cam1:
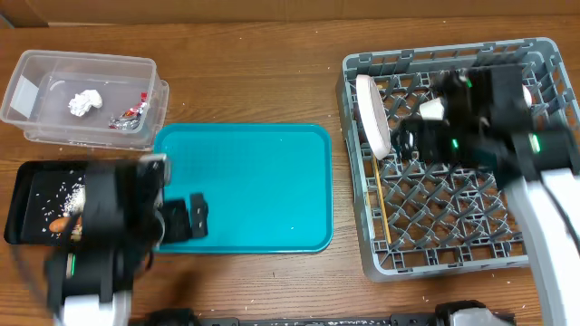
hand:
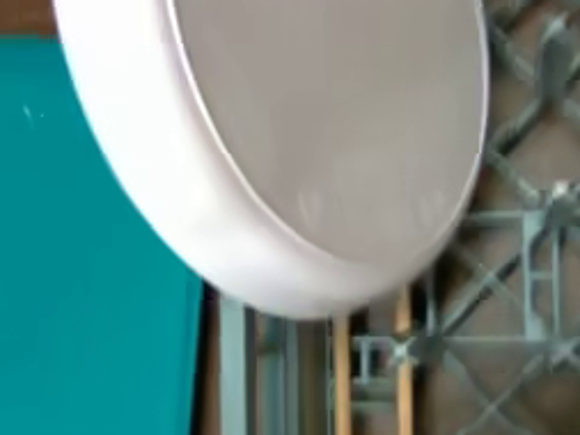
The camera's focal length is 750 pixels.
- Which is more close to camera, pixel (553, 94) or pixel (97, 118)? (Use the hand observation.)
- pixel (97, 118)
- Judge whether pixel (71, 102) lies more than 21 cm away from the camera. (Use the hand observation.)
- yes
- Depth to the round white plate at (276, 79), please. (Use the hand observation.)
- 20.2 cm
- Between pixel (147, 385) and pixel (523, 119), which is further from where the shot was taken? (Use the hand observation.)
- pixel (147, 385)
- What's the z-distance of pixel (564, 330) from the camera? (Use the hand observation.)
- 30.5 cm
